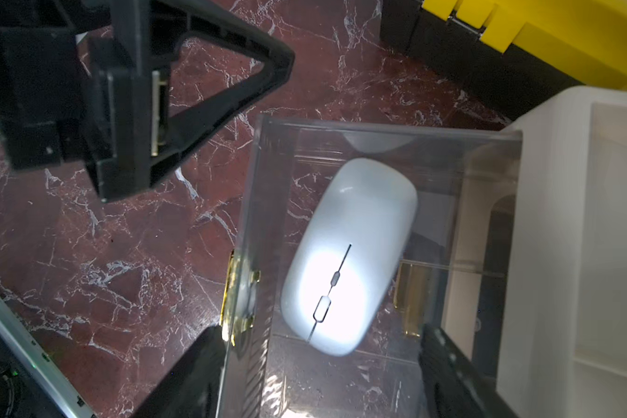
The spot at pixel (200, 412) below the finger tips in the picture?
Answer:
yep
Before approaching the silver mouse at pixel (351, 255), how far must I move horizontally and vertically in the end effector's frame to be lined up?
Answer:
right: 1.7 centimeters / down: 3.8 centimeters
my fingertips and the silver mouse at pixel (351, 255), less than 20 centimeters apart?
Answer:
yep
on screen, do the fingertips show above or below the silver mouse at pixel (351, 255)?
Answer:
below
